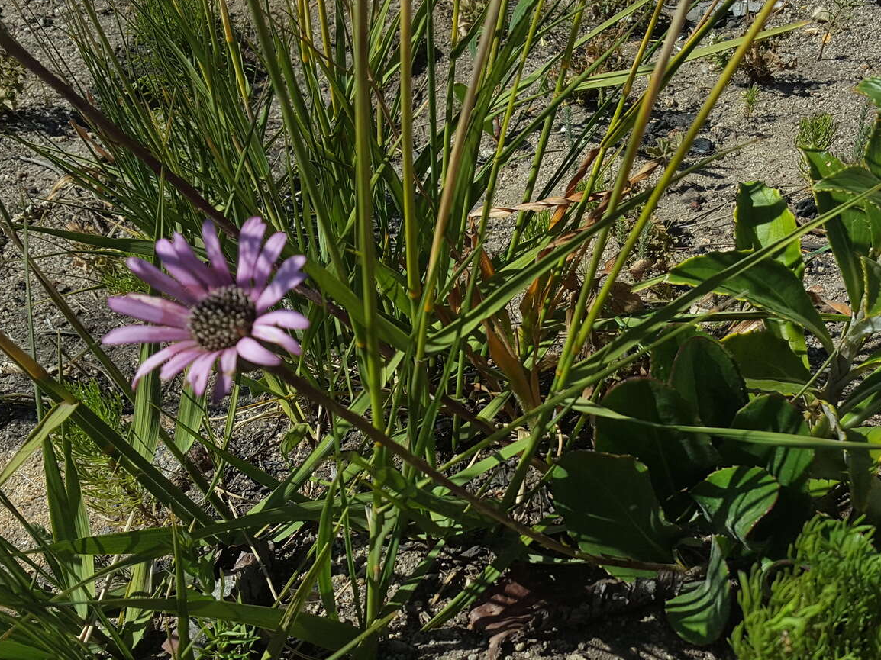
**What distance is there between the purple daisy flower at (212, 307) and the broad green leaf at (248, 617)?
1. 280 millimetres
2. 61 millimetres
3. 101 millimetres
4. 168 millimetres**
3

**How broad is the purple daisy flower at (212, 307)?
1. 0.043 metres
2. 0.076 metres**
1

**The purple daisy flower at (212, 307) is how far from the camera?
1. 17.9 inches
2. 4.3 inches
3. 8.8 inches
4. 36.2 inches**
3

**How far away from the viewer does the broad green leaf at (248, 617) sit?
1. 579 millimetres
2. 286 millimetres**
2

